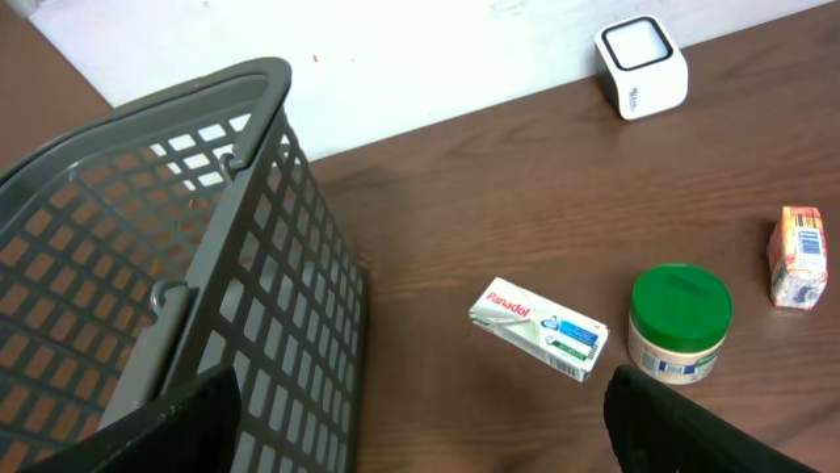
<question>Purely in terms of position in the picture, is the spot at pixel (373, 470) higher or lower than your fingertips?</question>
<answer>lower</answer>
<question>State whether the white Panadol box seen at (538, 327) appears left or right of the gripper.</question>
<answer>right</answer>
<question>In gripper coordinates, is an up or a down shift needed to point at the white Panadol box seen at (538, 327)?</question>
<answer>down</answer>
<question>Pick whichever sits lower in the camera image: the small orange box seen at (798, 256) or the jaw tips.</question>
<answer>the jaw tips</answer>
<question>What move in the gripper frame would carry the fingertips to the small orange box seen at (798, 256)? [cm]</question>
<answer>right: 30.2, down: 9.1 and forward: 22.7</answer>
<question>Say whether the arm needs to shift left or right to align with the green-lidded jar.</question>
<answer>right</answer>
